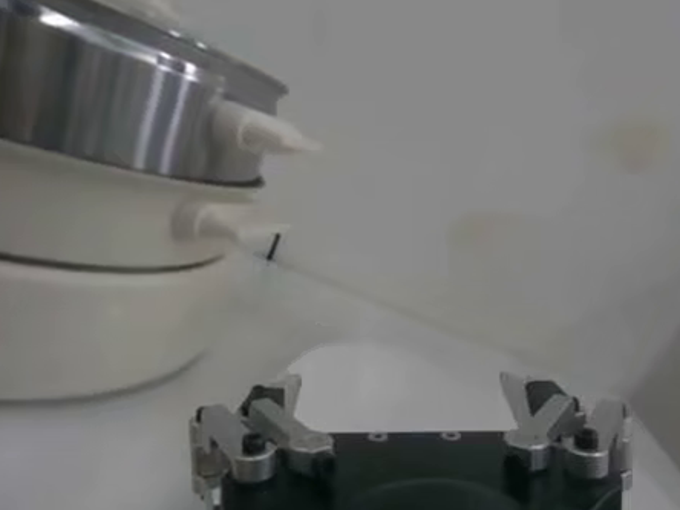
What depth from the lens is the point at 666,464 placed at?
49.0 centimetres

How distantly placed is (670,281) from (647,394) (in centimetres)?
16.9

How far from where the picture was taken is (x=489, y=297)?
707mm

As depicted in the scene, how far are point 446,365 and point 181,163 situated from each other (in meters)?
0.390

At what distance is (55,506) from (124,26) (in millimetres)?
231

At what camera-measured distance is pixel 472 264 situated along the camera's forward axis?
2.313 feet

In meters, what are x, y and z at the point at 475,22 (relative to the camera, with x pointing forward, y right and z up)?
(0.655, 0.179, 0.305)

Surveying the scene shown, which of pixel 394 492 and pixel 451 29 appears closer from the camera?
pixel 394 492

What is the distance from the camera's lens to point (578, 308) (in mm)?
691

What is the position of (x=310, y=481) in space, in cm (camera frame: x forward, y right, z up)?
(14.3, -0.8, -6.5)

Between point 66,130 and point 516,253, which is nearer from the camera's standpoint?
point 66,130

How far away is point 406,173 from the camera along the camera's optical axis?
0.702 metres

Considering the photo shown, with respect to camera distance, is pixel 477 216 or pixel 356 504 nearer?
pixel 356 504

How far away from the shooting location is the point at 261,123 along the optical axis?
299mm

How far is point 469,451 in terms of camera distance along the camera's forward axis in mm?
153

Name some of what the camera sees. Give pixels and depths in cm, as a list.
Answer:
- steamer (54,85): 24.6 cm

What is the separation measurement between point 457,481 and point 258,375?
11.70 inches

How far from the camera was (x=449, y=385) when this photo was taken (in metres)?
0.474
